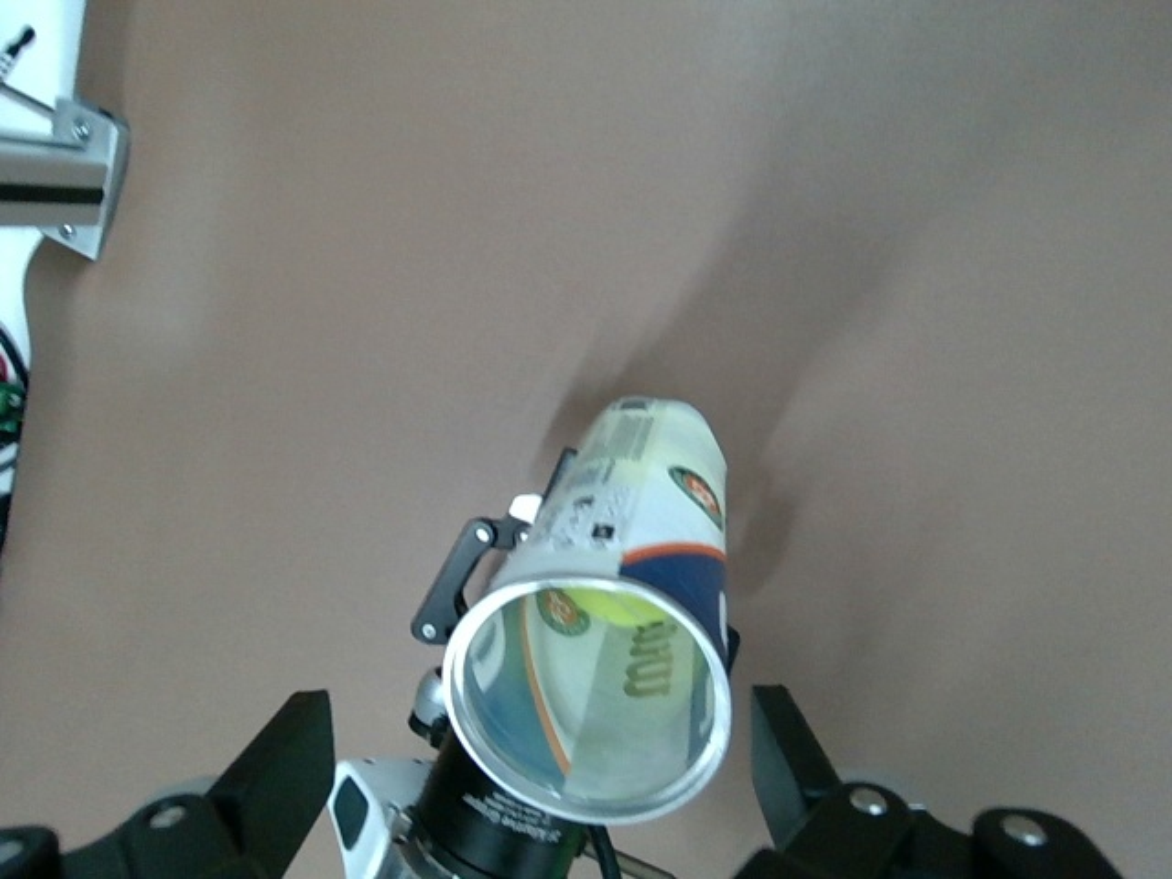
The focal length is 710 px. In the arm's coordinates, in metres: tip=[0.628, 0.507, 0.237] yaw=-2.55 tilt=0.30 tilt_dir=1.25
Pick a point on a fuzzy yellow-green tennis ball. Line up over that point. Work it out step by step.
Fuzzy yellow-green tennis ball: pixel (616, 608)
Going straight down, the gripper lands at: (668, 428)
Gap right in the picture: about 0.003 m
Gap up in the picture: about -0.017 m
Picture right, in the arm's axes = (cos(yaw), sin(yaw)) = (cos(-2.55), sin(-2.55)) = (-0.830, -0.558)
Picture up, in the arm's axes = (-sin(yaw), cos(yaw)) = (0.558, -0.830)
Move = gap right * picture right + gap up * picture up = 0.003 * (-0.830, -0.558) + (-0.017) * (0.558, -0.830) = (-0.012, 0.012) m
Goal = tip + move = (0.628, 0.507) + (-0.012, 0.012) = (0.616, 0.519) m
Length of the move = sqrt((-0.012)^2 + 0.012^2) = 0.017 m
Lined up before moving (within 0.02 m)? 0.017 < 0.02, so yes
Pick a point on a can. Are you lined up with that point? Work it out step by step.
Can: pixel (588, 696)
Going straight down, the gripper lands at: (668, 428)
Gap right in the picture: about -0.002 m
Gap up in the picture: about -0.036 m
Picture right, in the arm's axes = (cos(yaw), sin(yaw)) = (cos(-2.55), sin(-2.55)) = (-0.830, -0.558)
Picture up, in the arm's axes = (-sin(yaw), cos(yaw)) = (0.558, -0.830)
Move = gap right * picture right + gap up * picture up = -0.002 * (-0.830, -0.558) + (-0.036) * (0.558, -0.830) = (-0.018, 0.031) m
Goal = tip + move = (0.628, 0.507) + (-0.018, 0.031) = (0.610, 0.538) m
Length of the move = sqrt((-0.018)^2 + 0.031^2) = 0.036 m
Lined up (within 0.02 m)? 0.036 >= 0.02, so no
